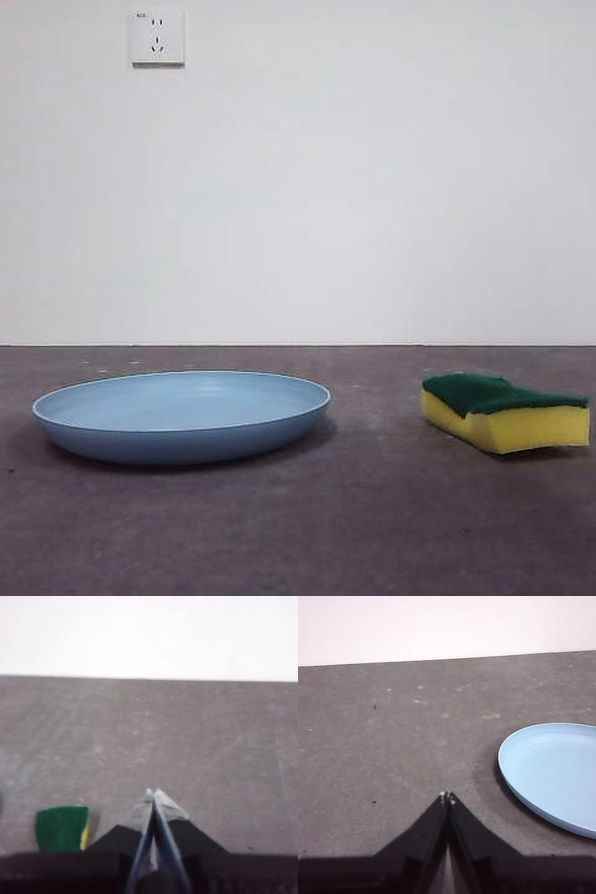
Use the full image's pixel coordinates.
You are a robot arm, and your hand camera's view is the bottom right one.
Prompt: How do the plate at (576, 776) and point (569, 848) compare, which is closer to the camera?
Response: Point (569, 848) sits closer.

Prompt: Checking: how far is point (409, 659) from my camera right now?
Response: I'd estimate 0.747 m.

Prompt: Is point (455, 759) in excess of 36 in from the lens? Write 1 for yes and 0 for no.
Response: 0

